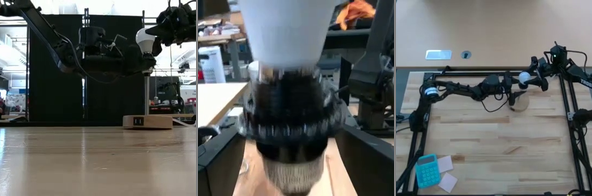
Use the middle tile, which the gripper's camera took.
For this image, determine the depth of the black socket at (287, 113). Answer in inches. Approx. 3.2 inches.
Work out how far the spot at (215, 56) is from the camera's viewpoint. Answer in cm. Approx. 129.9 centimetres.
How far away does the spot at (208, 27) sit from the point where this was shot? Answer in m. Approx. 2.064 metres.
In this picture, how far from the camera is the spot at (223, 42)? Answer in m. Approx. 2.275 metres.
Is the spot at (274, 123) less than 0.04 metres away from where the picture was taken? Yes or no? No.
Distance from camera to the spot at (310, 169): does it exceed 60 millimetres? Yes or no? Yes.
